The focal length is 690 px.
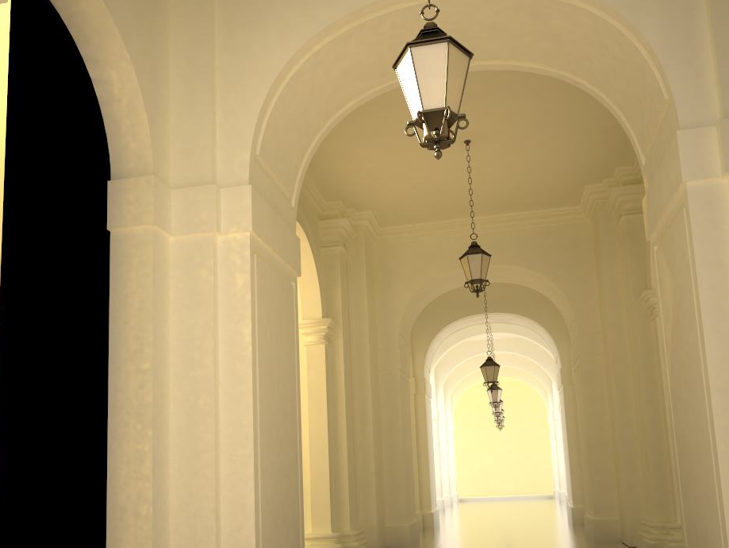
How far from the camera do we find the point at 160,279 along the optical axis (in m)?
5.97

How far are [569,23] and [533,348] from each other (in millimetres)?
21627

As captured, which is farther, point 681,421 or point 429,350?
point 429,350

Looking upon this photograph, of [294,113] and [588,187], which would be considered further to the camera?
[588,187]

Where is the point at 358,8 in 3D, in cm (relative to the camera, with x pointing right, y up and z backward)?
(-5, 233, -659)

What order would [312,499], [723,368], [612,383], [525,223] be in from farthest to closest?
[525,223], [612,383], [312,499], [723,368]

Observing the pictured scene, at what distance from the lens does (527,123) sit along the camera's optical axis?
10.9 metres

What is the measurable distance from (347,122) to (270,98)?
4.14 metres

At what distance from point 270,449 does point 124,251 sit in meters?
2.11

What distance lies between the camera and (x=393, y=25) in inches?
272

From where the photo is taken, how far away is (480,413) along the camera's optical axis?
39511 millimetres

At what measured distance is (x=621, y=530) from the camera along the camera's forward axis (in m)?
12.3

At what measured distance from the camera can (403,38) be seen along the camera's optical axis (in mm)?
7135

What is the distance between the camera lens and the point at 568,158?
478 inches

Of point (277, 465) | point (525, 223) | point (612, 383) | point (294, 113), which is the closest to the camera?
point (277, 465)

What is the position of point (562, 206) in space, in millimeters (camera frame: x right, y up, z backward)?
(3981, 1321, -14231)

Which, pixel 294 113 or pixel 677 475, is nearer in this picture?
pixel 677 475

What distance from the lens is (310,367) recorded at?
12.4 meters

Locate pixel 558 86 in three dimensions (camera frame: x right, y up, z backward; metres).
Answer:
(2.66, 2.54, -9.97)

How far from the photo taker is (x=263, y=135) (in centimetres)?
669

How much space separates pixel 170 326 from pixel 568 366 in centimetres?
1390

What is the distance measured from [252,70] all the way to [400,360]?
8662 millimetres

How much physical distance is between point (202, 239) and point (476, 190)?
7.99 meters
